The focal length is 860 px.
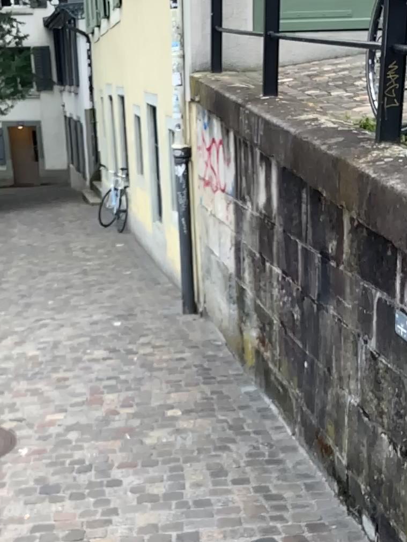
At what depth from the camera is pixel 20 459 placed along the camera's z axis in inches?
163

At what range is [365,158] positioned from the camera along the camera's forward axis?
2.91 m

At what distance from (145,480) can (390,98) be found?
1.93 metres

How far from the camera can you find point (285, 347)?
4343mm

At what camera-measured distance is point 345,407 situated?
133 inches

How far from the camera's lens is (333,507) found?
3.41 metres

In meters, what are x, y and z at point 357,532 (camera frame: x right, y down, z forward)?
(0.58, 0.99, 3.19)

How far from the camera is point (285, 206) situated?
4171 mm

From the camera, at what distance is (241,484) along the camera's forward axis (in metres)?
3.72

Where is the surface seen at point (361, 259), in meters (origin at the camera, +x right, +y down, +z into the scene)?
(0.56, -0.04, 3.11)

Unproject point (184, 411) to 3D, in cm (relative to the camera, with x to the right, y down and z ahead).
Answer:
(-10, 78, 473)

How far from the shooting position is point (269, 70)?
4842 millimetres

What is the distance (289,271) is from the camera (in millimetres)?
4126
